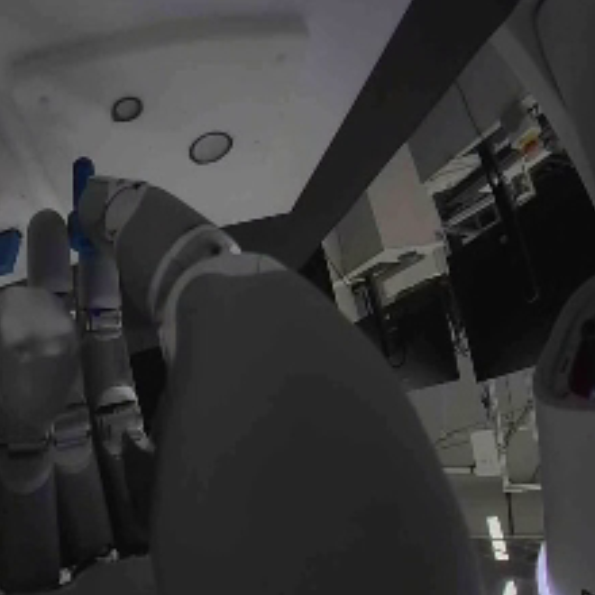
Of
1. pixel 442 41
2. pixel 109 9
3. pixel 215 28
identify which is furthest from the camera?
pixel 442 41

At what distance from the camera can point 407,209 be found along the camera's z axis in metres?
1.595

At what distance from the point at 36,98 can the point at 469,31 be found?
20.4cm

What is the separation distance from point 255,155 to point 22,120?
0.120m

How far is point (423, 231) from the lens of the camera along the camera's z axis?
163.8 centimetres

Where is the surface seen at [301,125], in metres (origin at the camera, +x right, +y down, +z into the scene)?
(0.005, -0.074, 0.195)

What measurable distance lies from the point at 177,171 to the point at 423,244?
1.578 m

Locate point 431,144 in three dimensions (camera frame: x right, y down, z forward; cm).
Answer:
(40.0, -34.9, 103.2)

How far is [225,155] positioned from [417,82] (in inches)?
4.60

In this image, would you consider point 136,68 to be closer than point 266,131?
Yes

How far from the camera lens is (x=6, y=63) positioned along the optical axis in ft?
0.272

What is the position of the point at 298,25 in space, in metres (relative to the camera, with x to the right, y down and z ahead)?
(0.005, -0.084, 0.131)

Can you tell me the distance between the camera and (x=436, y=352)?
1.598m

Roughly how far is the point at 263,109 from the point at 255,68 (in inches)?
1.01

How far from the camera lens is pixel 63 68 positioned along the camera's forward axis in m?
0.095

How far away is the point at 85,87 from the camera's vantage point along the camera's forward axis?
0.347 feet

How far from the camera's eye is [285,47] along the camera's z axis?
132 millimetres

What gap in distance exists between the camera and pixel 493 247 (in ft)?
3.557

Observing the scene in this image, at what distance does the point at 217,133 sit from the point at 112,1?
0.252 ft

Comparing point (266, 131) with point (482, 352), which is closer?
point (266, 131)

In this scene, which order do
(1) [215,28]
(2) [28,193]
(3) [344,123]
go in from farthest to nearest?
(3) [344,123] > (2) [28,193] > (1) [215,28]

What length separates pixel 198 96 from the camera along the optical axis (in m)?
0.137
